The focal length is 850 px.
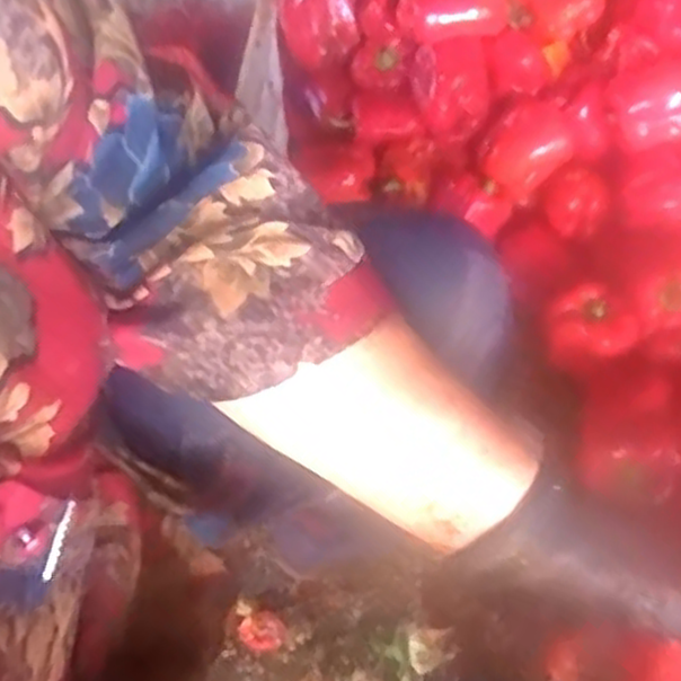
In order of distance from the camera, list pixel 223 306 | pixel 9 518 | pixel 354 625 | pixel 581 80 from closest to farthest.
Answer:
pixel 9 518
pixel 223 306
pixel 354 625
pixel 581 80

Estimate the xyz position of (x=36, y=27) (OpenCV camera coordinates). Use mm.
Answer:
(-77, -80, 216)

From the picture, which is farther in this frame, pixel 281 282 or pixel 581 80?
pixel 581 80

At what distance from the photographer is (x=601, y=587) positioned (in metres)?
0.333

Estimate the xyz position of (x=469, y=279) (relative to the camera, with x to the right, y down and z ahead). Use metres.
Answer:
(0.061, -0.029, 0.401)

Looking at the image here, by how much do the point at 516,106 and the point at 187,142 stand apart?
646 millimetres

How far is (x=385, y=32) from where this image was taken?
0.992 m

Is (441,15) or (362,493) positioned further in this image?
(441,15)

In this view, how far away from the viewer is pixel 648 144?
834mm

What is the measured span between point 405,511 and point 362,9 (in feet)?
2.592

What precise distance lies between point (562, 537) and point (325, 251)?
0.146 m

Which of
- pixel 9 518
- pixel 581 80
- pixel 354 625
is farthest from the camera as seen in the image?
pixel 581 80

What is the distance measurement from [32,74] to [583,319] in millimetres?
681

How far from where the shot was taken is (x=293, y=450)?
36.0 cm

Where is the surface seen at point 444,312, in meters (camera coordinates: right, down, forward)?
(0.049, -0.013, 0.400)

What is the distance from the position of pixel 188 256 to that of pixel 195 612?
0.502 ft

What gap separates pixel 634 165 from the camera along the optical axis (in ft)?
2.748

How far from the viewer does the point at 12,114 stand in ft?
0.730

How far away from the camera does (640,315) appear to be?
78.8 cm

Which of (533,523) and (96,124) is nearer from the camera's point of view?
(96,124)

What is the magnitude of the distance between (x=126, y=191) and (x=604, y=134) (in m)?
0.690

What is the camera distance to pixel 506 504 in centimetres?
33.3

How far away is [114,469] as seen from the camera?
374mm
